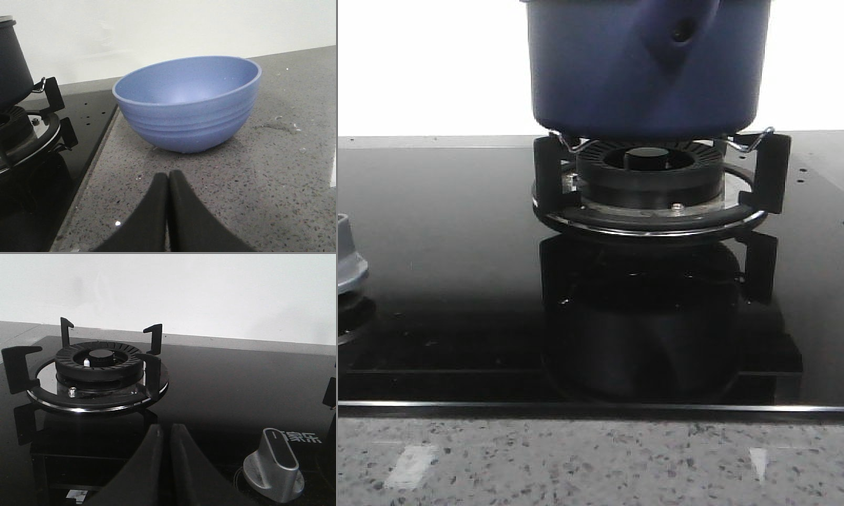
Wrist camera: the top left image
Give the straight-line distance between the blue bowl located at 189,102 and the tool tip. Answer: approximately 0.10 metres
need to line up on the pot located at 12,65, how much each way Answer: left: 0.17 metres, up: 0.03 metres
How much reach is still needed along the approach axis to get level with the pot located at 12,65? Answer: approximately 0.19 metres
